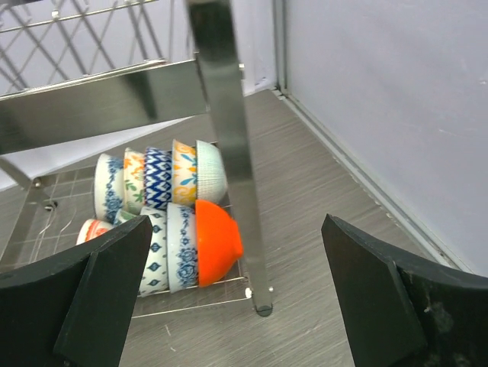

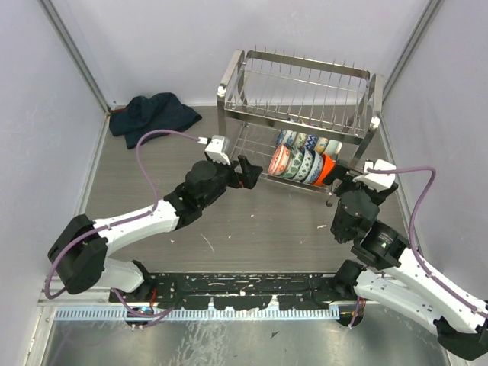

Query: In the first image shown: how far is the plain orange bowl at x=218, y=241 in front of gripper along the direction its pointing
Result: 3.8 in
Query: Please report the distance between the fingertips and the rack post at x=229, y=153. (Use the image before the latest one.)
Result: 1.9 in
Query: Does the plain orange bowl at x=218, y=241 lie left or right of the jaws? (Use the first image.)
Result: Left
